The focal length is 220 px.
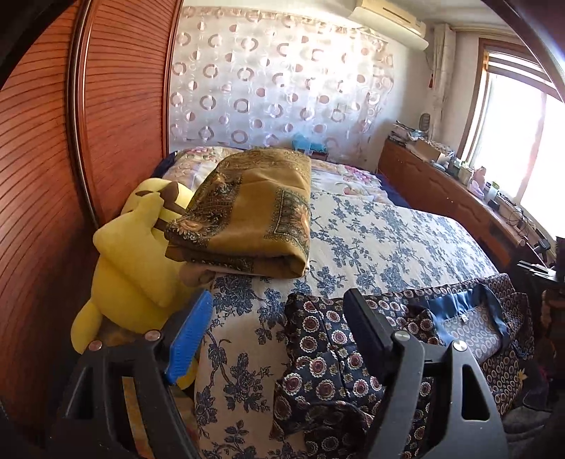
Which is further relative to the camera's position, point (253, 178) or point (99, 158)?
point (99, 158)

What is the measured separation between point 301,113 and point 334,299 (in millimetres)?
2026

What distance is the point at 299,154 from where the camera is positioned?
407 mm

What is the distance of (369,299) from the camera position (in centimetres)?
22.0

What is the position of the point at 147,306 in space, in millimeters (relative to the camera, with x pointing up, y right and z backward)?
(-113, -213, -300)

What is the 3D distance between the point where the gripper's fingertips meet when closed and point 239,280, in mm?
121

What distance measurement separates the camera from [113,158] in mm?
546

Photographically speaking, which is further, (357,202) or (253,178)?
(357,202)

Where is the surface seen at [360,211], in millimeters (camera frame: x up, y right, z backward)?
(53, 168, -415)

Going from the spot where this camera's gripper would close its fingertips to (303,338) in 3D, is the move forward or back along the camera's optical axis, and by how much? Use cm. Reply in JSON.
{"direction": "forward", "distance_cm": 2.9}

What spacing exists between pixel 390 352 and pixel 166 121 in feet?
4.204

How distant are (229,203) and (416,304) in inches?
10.89

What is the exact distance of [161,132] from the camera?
93.7cm

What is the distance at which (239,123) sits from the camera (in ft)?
5.893

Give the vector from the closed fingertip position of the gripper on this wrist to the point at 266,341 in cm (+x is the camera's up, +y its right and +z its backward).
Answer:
(-6.4, -1.0, -6.0)

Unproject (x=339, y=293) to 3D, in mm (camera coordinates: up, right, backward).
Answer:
(-67, 74, -246)

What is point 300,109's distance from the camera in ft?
5.831

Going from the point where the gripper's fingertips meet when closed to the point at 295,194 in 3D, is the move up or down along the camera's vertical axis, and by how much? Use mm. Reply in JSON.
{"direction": "up", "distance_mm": 92}

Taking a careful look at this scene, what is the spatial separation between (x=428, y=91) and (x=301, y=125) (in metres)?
1.566

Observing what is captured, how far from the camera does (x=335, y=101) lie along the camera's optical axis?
173.1cm

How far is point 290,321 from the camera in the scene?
18.4cm

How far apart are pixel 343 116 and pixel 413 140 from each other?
735 millimetres

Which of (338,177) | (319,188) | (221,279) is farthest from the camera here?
(338,177)

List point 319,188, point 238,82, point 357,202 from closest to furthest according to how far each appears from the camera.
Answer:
point 357,202 → point 319,188 → point 238,82

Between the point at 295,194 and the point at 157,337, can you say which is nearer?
the point at 157,337

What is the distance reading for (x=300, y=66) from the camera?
59.18 inches

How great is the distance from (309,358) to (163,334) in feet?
0.380
